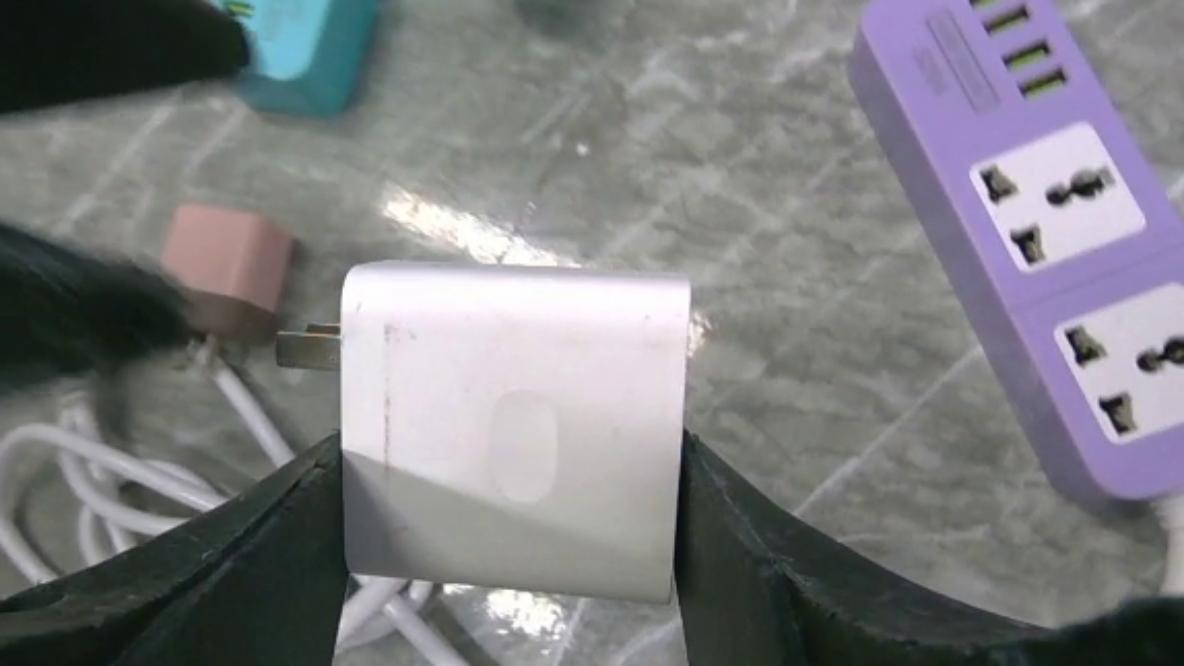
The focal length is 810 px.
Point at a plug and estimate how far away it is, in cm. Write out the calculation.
Position in the image: (512, 396)
Endpoints: (341, 416), (678, 440)
Size in the image = √((678 - 341)² + (440 - 416)²) = 338 px
True size ≈ 5.4 cm
Depth = focal length · true size / size in the image = 810 · 5.4 / 338 = 12.9 cm
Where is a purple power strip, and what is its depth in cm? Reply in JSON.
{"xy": [1053, 225], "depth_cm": 21.8}
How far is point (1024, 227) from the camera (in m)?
0.220
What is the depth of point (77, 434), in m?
0.286
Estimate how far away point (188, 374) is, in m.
0.314
